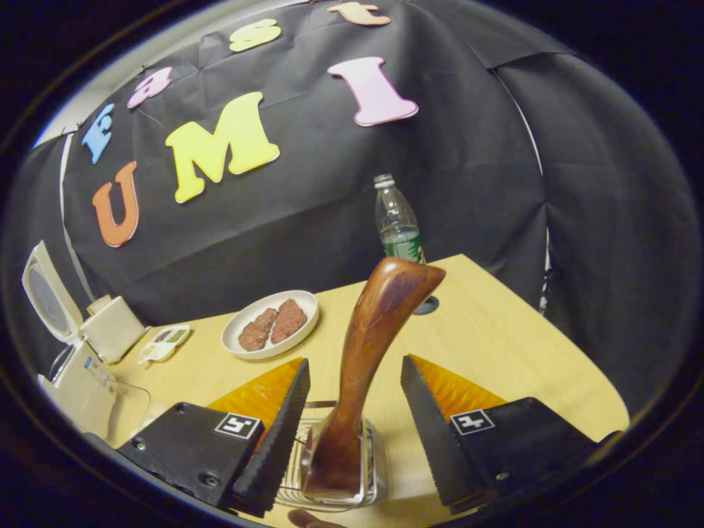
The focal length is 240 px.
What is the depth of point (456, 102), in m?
0.454
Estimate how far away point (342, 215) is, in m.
0.587
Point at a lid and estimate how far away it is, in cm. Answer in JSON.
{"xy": [383, 180], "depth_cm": 33.5}
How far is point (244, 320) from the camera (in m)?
0.452
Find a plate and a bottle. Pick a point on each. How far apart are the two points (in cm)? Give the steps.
Plate: pixel (305, 299), depth ≈ 47.2 cm
Bottle: pixel (396, 222), depth ≈ 36.3 cm
Gap in the image plane ≈ 22.6 cm
Depth gap = 47.2 - 36.3 = 10.9 cm
Total distance = sqrt(gap in the image plane^2 + depth gap^2) = sqrt(22.6^2 + 10.9^2) = 25.1 cm
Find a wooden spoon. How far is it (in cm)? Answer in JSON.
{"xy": [402, 283], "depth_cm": 9.2}
